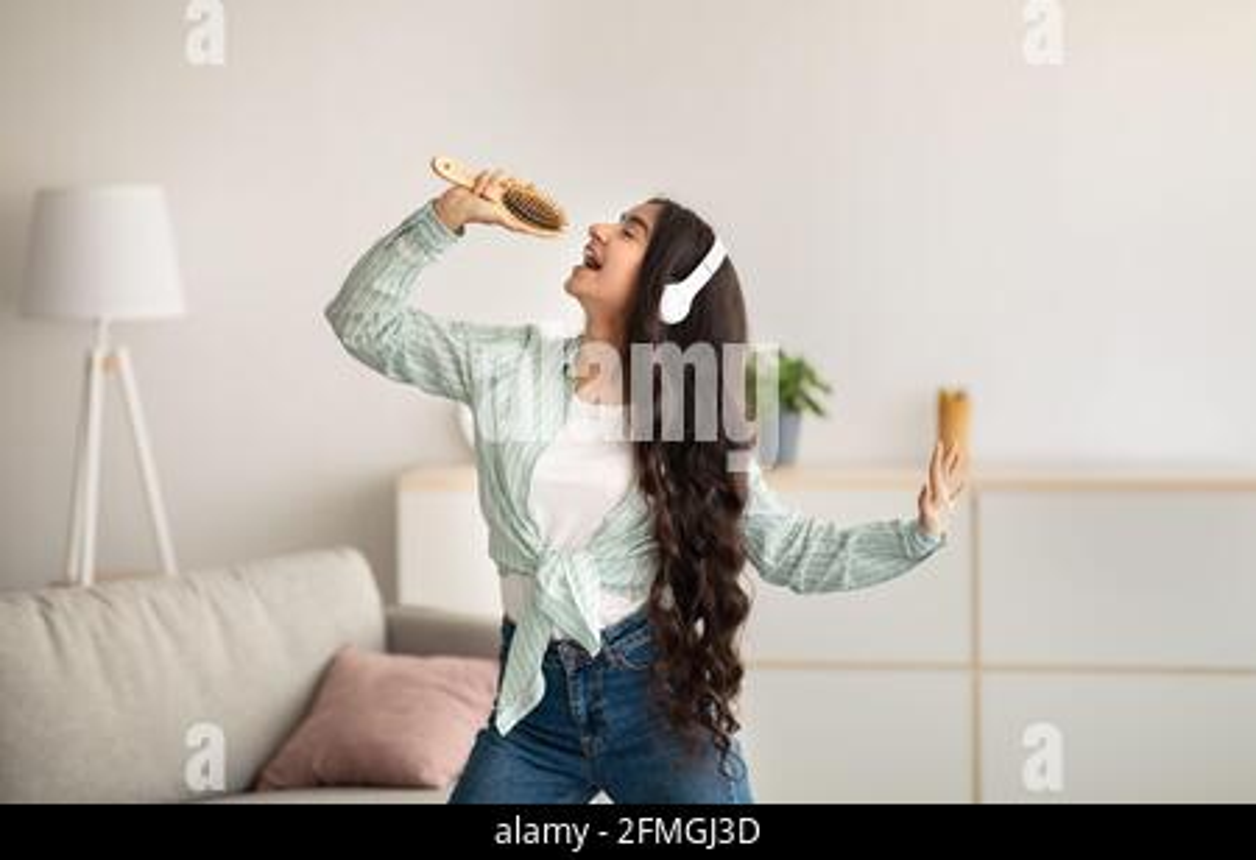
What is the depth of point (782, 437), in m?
4.770
